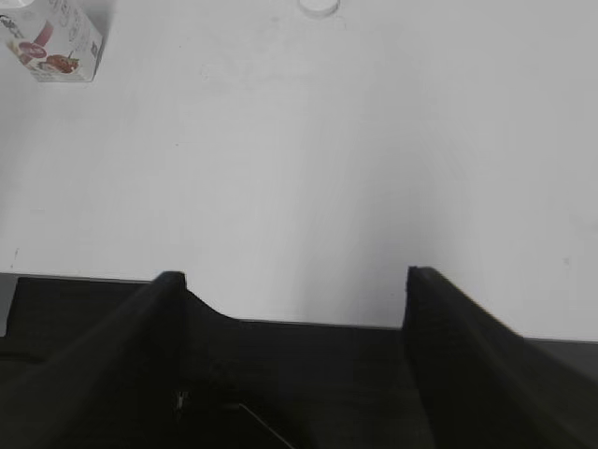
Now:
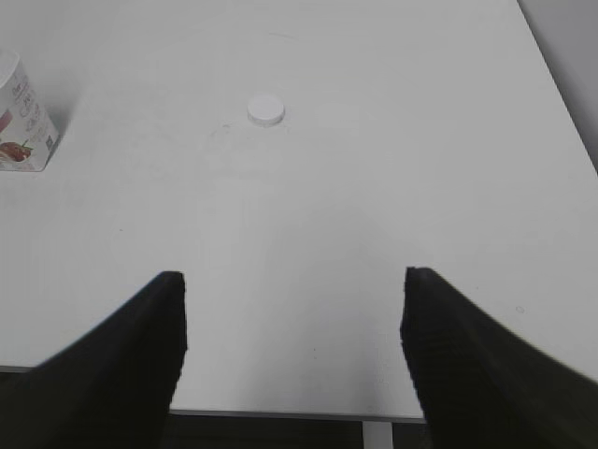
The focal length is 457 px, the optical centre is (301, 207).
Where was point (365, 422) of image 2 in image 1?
hidden
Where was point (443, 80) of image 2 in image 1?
out of view
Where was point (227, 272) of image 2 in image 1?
[283, 188]
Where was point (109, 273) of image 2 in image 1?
[169, 189]
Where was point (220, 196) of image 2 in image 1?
[273, 105]
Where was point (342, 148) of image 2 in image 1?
[406, 41]
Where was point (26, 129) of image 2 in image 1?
[69, 39]
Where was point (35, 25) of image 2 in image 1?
out of view
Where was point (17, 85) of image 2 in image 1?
out of view
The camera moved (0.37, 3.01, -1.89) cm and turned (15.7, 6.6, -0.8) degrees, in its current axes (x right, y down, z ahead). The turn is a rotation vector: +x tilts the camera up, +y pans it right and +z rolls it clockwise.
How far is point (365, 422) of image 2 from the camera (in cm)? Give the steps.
In image 1: hidden, so can't triangulate
Depth ≈ 31.6 cm
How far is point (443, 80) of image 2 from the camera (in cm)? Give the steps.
In image 1: out of view, so can't triangulate
Depth ≈ 51.1 cm
